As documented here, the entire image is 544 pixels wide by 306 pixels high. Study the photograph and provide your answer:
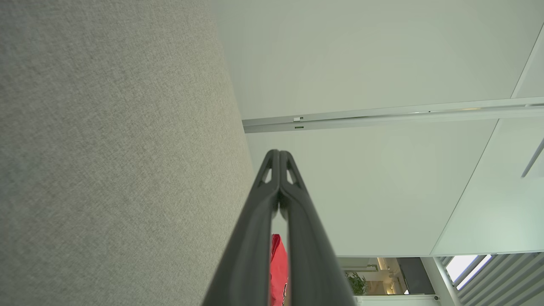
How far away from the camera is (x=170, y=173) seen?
193mm

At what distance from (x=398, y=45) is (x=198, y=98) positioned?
0.494 m

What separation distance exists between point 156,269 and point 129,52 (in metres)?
0.174

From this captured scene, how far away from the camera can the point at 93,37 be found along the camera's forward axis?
0.414ft

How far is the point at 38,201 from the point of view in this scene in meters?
0.098

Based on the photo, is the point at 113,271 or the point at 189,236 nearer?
the point at 113,271

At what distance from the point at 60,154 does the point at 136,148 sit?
0.049 m

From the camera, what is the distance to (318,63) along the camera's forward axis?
530 mm

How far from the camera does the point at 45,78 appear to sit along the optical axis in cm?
10.1

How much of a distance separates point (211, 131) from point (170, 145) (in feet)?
0.268

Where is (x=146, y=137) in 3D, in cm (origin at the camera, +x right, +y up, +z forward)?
(-10.0, 0.8, 16.7)

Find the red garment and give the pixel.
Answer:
(278, 272)

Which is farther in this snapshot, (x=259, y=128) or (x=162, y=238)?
(x=259, y=128)

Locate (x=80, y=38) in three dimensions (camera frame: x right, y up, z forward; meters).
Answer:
(-0.113, 0.066, 0.118)

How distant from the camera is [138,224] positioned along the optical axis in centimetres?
15.5

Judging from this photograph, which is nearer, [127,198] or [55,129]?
[55,129]

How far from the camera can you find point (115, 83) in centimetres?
14.1

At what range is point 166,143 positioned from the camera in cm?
18.9
